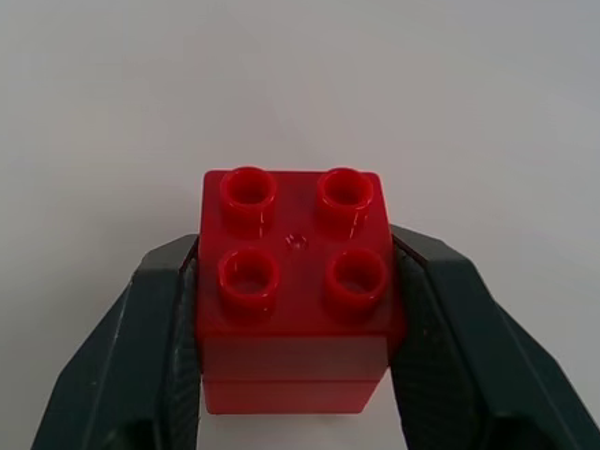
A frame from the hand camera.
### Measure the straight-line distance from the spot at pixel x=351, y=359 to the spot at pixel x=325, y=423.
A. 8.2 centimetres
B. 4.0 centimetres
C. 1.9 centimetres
C

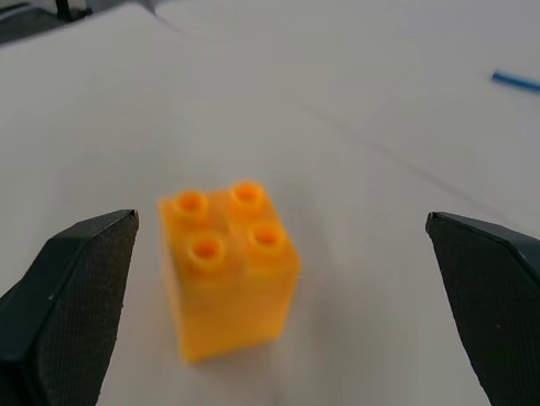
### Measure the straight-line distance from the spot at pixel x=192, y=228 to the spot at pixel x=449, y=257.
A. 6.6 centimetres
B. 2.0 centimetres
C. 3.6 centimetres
A

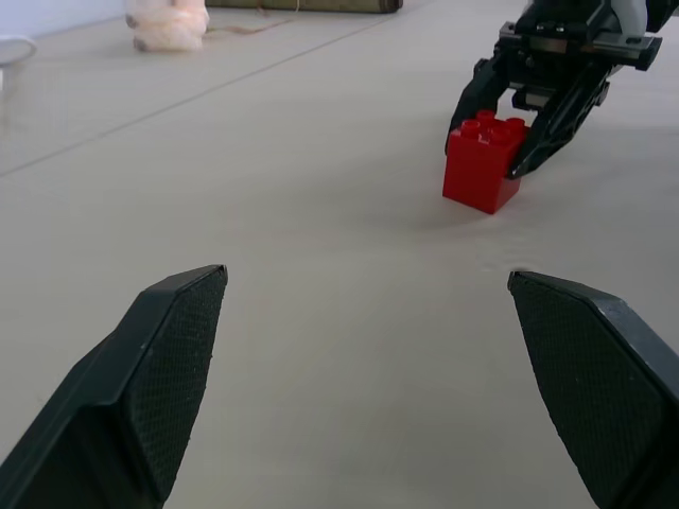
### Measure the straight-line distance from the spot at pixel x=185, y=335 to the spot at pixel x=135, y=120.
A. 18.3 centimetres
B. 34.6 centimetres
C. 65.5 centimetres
B

